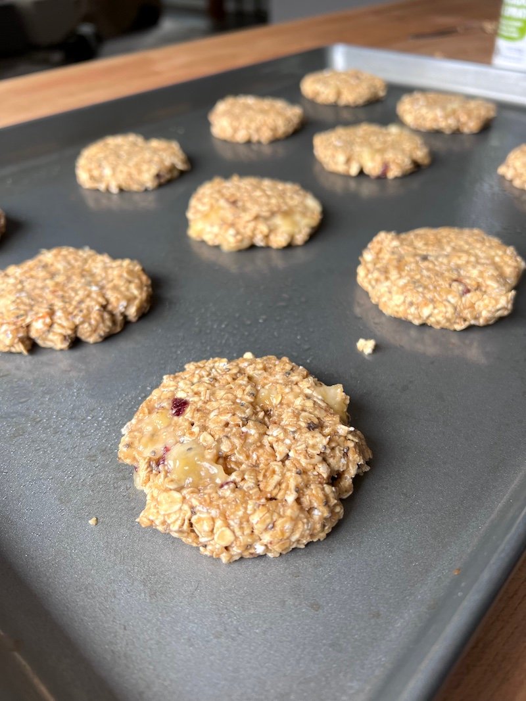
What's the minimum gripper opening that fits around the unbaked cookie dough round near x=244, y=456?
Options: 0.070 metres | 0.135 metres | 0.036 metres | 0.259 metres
0.070 metres
